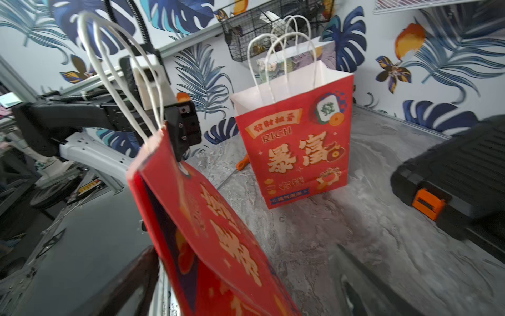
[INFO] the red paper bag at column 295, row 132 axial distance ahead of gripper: 26.7 cm
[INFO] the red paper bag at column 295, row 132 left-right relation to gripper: right
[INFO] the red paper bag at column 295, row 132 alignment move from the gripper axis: right 9.7 cm, down 3.0 cm
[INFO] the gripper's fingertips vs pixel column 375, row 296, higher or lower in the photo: higher
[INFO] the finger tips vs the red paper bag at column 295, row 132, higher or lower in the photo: lower
